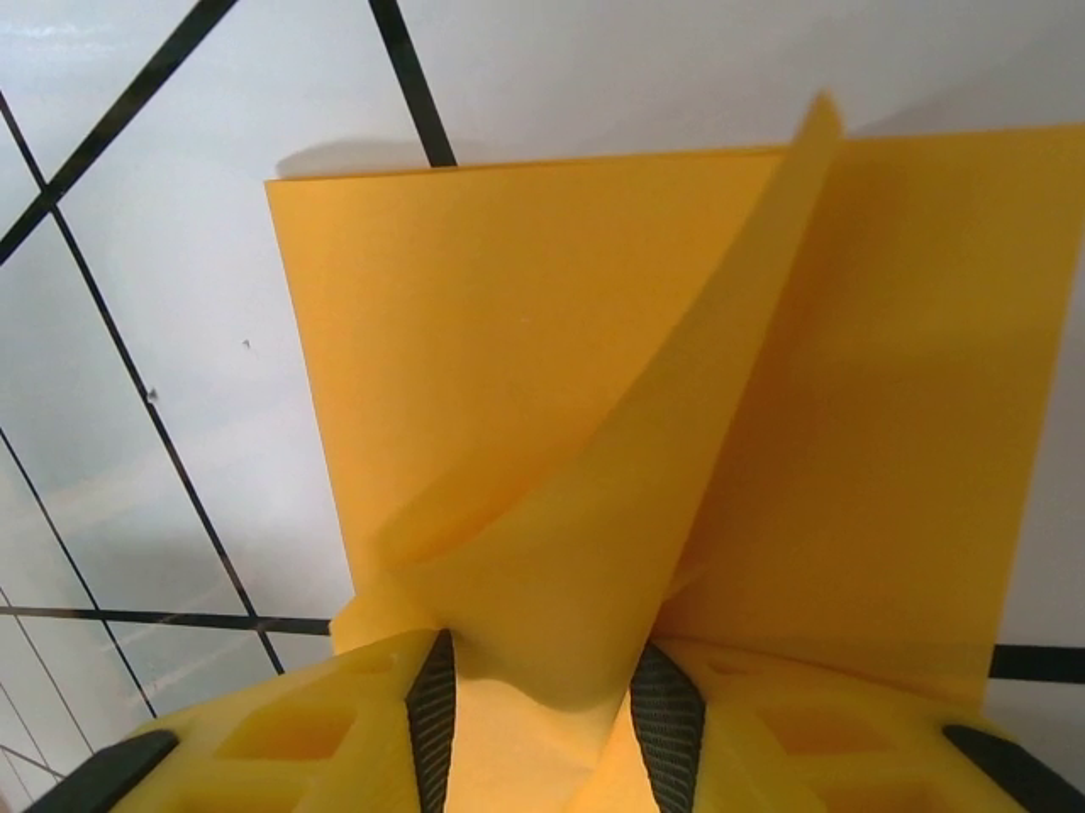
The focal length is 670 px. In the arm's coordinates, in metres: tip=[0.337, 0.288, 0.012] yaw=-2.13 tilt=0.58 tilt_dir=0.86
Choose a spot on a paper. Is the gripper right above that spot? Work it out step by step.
Paper: pixel (507, 339)
Where the gripper would land: (556, 660)
Error right in the picture ≈ -0.008 m
Error up in the picture ≈ 0.045 m
Picture right, in the arm's axes = (cos(yaw), sin(yaw)) = (cos(-2.13), sin(-2.13)) = (-0.531, -0.848)
Picture up, in the arm's axes = (-sin(yaw), cos(yaw)) = (0.848, -0.531)
Move = error right × picture right + error up × picture up = -0.008 × (-0.531, -0.848) + 0.045 × (0.848, -0.531) = (0.042, -0.017) m
New position = tip + move = (0.337, 0.288) + (0.042, -0.017) = (0.379, 0.271) m
Length of the move = √(0.042² + (-0.017)²) = 0.045 m
Lined up (within 0.02 m)? 0.045 ≥ 0.02, so no
